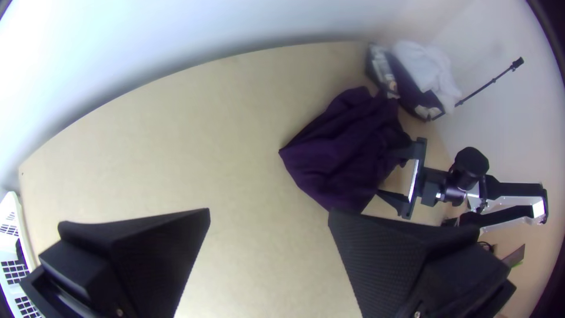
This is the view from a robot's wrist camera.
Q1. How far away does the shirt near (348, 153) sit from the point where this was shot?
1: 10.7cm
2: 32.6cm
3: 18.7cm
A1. 2

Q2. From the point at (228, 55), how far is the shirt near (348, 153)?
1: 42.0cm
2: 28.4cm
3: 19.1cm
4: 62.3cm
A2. 1

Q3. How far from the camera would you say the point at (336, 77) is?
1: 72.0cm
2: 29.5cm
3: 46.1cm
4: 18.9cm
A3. 3

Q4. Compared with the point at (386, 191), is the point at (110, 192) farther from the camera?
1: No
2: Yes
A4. 1

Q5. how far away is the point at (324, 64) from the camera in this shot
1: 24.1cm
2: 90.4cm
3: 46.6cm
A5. 3

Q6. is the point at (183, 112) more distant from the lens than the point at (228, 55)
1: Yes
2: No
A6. 2

